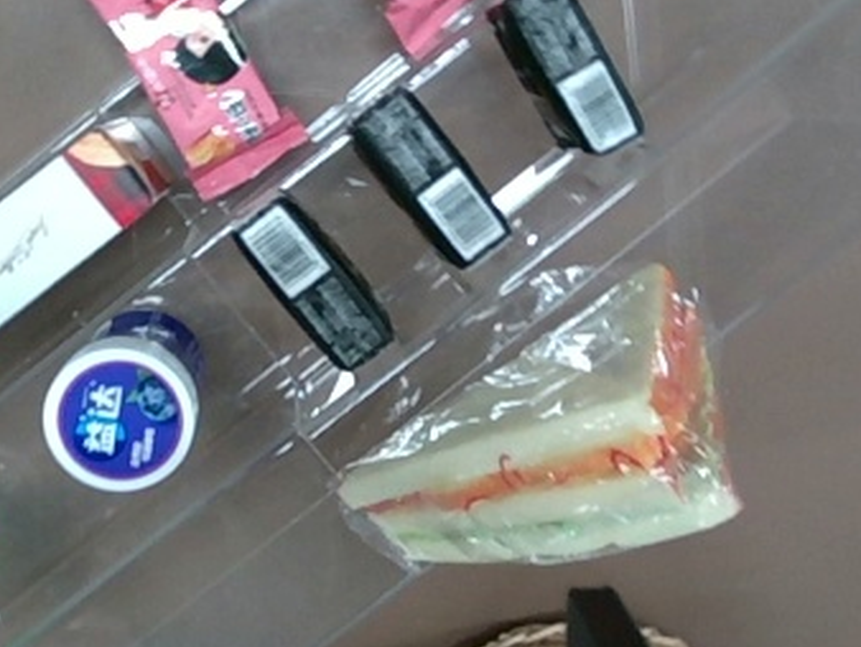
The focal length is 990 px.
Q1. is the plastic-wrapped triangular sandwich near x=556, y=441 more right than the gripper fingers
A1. yes

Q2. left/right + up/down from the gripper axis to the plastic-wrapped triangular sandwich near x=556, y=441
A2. right: 73 mm / down: 22 mm

